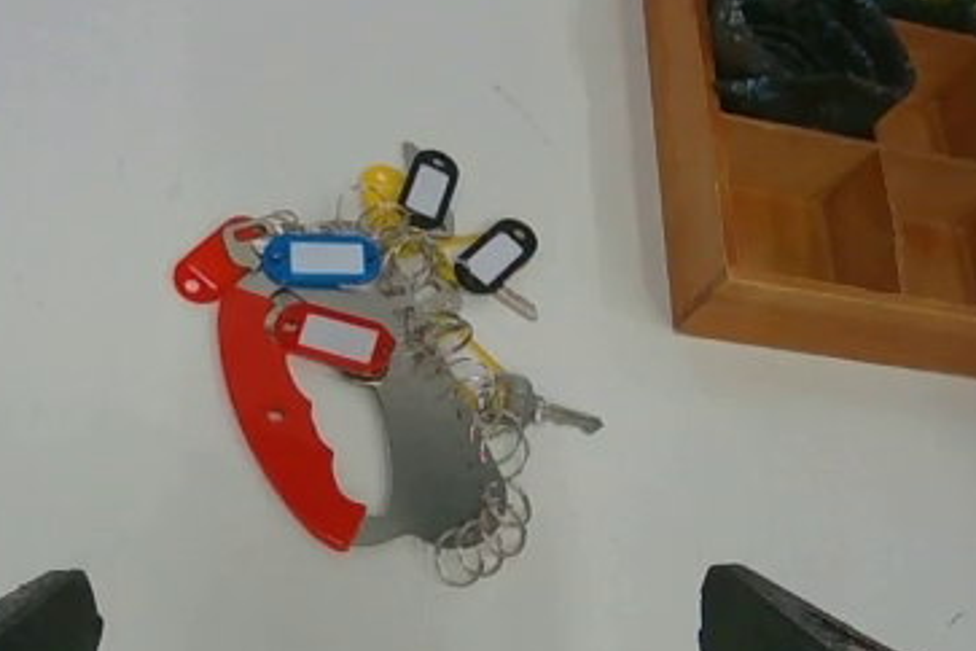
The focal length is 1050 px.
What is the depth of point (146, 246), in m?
0.43
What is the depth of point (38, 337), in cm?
40.0
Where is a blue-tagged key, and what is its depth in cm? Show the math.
Position in the image: (299, 256)
Opposite edges: (262, 259), (380, 259)
Apparent size = 380 - 262 = 118 px
Real size ~ 4.9 cm
Depth = focal length * real size / apparent size = 1050 * 4.9 / 118 = 43.6 cm
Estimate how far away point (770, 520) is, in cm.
44.8
